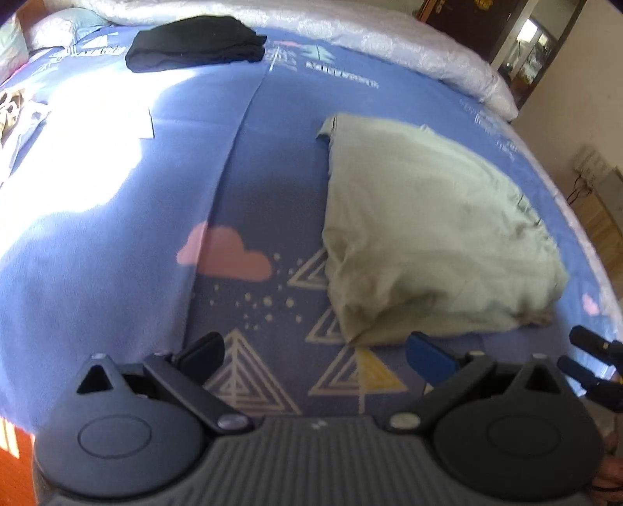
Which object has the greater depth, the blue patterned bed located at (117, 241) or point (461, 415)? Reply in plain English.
That would be the blue patterned bed located at (117, 241).
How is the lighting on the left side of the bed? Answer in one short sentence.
A bright patch of light washes out part of the cover there.
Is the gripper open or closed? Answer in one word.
Open
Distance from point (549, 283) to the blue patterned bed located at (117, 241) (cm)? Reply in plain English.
Estimated: 40.8 centimeters.
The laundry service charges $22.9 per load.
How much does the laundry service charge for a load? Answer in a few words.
$22.9 per load
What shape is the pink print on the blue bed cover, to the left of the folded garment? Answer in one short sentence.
It is shaped like a cloud.
